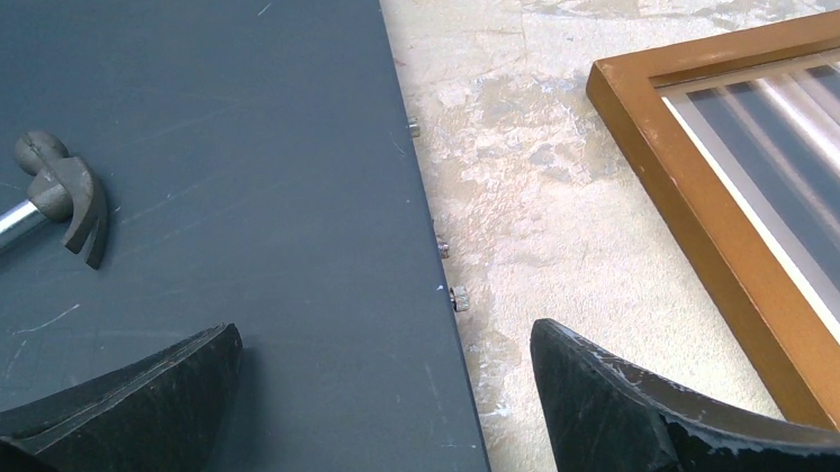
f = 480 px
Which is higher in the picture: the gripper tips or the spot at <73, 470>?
the gripper tips

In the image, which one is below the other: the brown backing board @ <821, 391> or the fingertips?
the brown backing board @ <821, 391>

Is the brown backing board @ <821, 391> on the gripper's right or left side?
right

